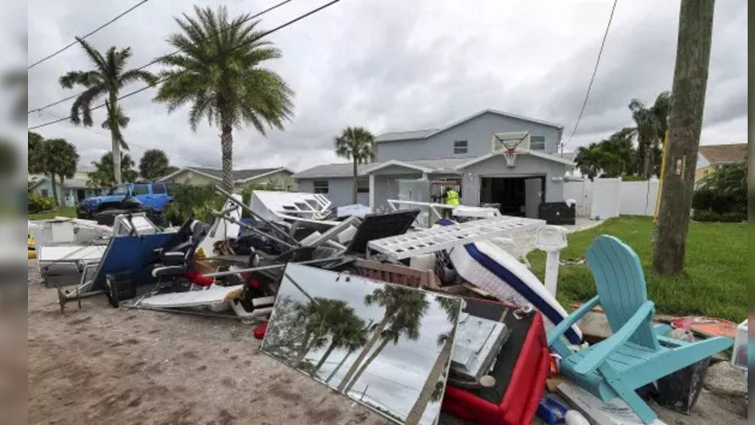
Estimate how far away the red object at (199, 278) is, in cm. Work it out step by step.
Edges: (185, 274), (212, 284)
Real span ≈ 36.3 cm
Span in pixels = sqrt((212 - 185)^2 + (284 - 274)^2) = 29 px
Focal length ≈ 400 px
Distance from the camera = focal length * real span / span in pixels = 400 * 36.3 / 29 = 500.7 cm
